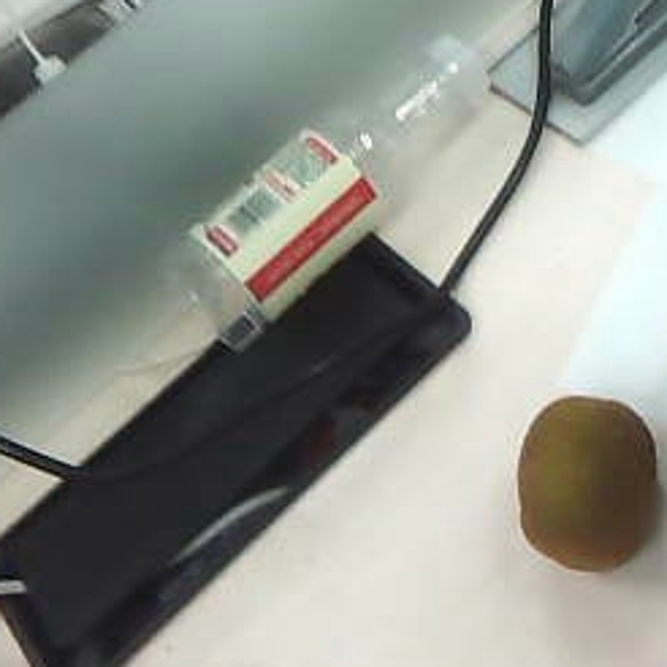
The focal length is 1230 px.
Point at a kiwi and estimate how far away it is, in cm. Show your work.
Pixel: (587, 462)
Opposite edges: (588, 399), (588, 570)
Size in pixels = 570 - 399 = 171 px
Physical size ≈ 6.8 cm
Distance = focal length · physical size / size in pixels = 1230 · 6.8 / 171 = 48.9 cm
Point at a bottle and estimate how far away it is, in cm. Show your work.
Pixel: (315, 199)
Opposite edges: (199, 303), (475, 55)
Size in pixels = √((475 - 199)² + (303 - 55)²) = 371 px
Physical size ≈ 19.9 cm
Distance = focal length · physical size / size in pixels = 1230 · 19.9 / 371 = 66.0 cm
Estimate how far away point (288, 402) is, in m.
0.61
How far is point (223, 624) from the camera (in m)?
0.57
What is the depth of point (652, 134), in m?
0.65
